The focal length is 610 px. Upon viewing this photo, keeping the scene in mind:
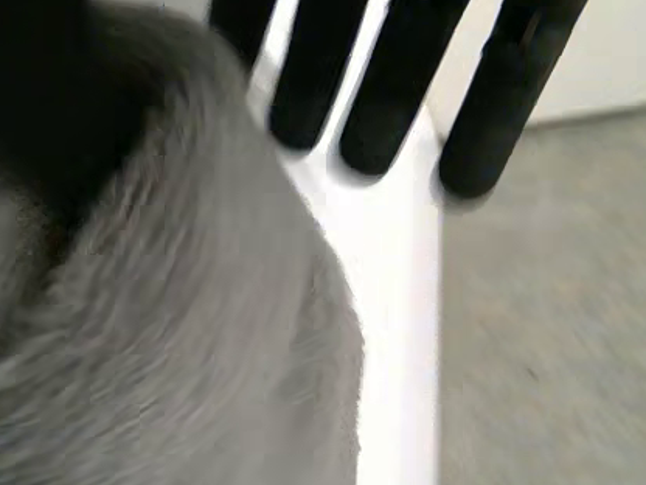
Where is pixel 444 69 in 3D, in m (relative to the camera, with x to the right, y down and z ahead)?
(0.155, -0.224, 0.802)

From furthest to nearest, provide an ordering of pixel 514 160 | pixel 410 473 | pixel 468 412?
pixel 514 160
pixel 468 412
pixel 410 473

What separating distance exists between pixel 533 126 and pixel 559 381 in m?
0.368

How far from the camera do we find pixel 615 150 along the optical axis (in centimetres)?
81.9

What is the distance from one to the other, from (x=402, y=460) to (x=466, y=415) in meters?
0.178

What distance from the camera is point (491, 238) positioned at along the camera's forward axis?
81.2 cm

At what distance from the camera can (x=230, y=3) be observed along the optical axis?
136 millimetres

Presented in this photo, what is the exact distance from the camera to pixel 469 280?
789mm

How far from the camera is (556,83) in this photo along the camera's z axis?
81.3cm

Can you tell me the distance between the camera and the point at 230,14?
5.39 inches

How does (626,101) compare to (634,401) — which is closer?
(634,401)

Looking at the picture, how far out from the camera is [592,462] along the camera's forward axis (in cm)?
63.1

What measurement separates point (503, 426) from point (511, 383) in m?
0.049

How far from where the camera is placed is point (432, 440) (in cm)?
66.9

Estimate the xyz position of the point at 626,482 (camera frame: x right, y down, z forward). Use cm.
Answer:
(28.5, 22.6, 61.3)

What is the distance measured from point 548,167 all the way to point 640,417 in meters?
0.339

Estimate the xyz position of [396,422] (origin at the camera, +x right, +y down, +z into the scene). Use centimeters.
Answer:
(6.2, 15.4, 53.9)

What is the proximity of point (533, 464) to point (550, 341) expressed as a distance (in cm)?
13.7

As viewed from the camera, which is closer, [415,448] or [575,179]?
[415,448]

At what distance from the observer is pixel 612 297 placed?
71.6 centimetres

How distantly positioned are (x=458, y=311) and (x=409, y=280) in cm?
16.1

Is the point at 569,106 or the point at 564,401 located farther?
the point at 569,106

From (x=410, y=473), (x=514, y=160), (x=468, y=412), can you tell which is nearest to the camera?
(x=410, y=473)
